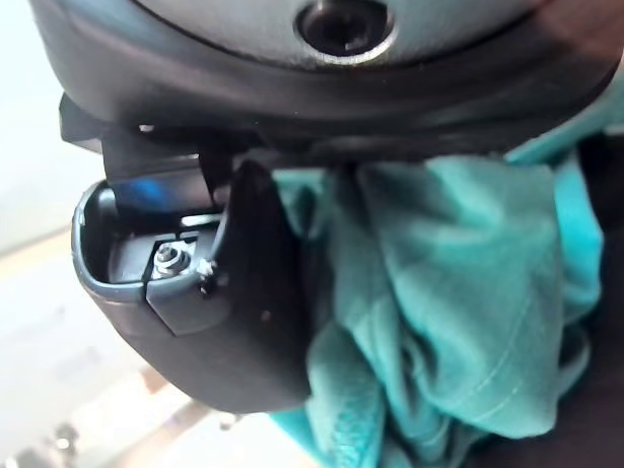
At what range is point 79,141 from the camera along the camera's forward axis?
6.1 cm

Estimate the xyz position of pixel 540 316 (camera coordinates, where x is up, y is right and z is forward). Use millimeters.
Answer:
(-17, 48, 63)

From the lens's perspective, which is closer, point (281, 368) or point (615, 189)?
point (281, 368)

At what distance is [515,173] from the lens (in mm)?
64

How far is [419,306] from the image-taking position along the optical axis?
0.207 feet

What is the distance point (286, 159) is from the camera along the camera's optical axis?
71 mm

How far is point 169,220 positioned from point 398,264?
4.9 cm

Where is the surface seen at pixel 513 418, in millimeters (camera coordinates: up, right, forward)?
(-39, 43, 64)

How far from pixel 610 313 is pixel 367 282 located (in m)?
0.089

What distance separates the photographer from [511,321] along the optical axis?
0.204ft

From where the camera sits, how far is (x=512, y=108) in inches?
2.14

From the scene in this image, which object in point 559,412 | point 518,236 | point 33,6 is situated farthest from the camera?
point 559,412

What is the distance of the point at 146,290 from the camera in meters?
0.055

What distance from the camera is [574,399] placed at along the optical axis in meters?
0.093

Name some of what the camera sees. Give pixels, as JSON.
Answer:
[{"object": "bunched teal garment", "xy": [461, 293]}]

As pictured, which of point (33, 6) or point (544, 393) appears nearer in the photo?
point (33, 6)

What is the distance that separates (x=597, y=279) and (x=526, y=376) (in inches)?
1.84
